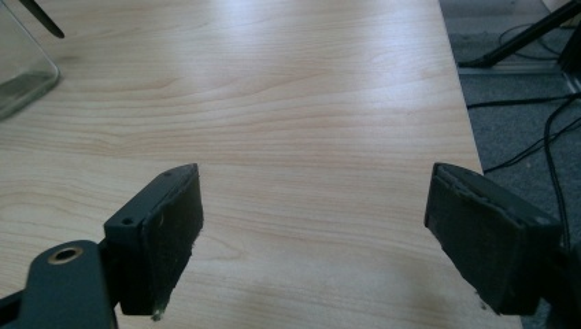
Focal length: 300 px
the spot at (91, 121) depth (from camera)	21.4 cm
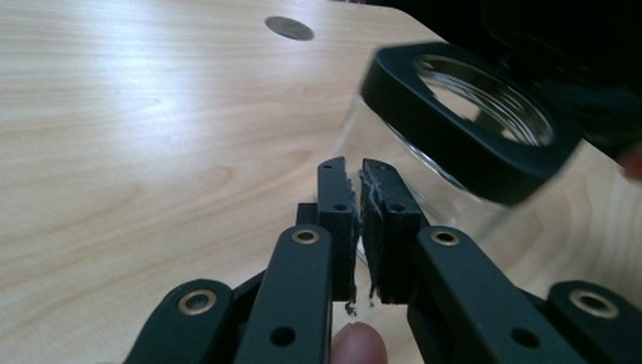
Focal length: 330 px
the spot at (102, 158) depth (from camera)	14.9 cm
